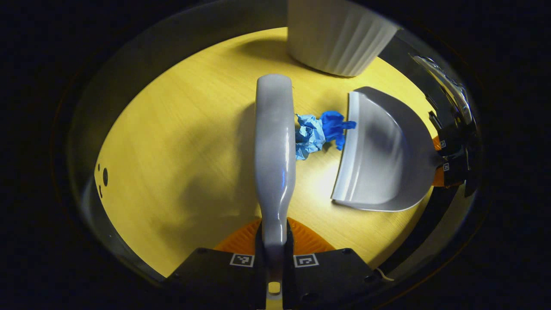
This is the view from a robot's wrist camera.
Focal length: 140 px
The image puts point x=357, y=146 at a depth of 6.6 in.
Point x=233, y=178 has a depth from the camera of 6.4 in.
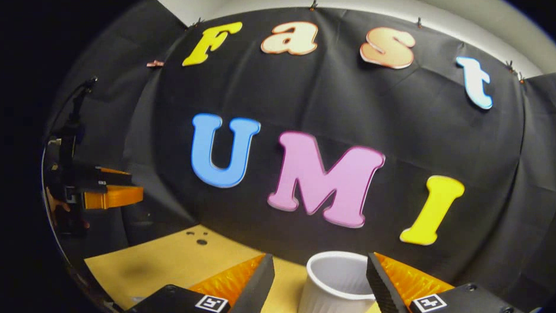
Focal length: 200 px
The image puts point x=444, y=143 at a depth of 16.2 in.
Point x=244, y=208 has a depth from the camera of 28.6 in.
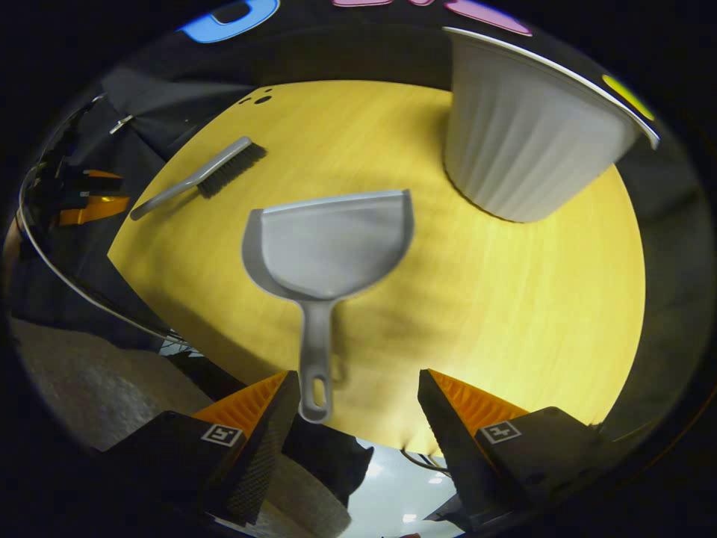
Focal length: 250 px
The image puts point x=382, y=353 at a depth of 9.5 in.
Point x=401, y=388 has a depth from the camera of 8.9 in.
